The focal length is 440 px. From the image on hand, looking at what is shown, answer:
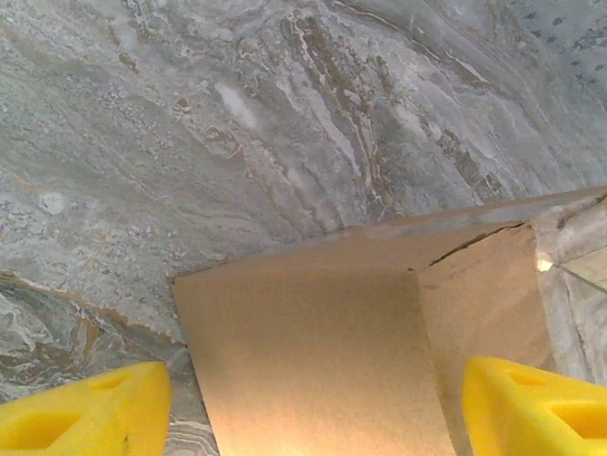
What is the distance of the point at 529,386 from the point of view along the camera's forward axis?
7.6cm

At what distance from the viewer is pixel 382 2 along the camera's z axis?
348mm

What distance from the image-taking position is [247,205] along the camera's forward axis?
0.258m

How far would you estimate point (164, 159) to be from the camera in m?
0.231

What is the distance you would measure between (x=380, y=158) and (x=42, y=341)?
9.49 inches

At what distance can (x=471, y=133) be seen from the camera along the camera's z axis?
1.319ft

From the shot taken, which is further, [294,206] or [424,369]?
[294,206]

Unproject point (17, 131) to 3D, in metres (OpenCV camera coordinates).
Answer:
(-0.128, -0.043, 0.194)

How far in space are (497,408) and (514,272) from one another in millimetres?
50

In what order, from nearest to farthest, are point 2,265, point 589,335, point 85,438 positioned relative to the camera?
point 85,438
point 589,335
point 2,265

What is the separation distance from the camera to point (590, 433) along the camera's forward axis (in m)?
0.070

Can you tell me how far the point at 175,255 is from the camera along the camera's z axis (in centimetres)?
23.0

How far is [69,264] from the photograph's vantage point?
0.658 feet

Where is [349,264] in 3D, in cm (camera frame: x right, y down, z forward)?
(1.3, 1.0, 12.2)

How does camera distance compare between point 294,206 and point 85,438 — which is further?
point 294,206

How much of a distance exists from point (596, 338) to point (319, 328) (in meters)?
0.086

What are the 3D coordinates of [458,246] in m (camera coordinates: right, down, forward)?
(0.039, 0.005, 0.109)

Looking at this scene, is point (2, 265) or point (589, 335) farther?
point (2, 265)

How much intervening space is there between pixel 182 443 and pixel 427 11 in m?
0.382

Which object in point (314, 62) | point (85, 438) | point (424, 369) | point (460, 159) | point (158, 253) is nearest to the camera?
point (85, 438)

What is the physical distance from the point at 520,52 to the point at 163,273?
457 mm

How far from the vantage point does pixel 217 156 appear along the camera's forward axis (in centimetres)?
25.0

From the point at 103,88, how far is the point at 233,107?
2.84 inches
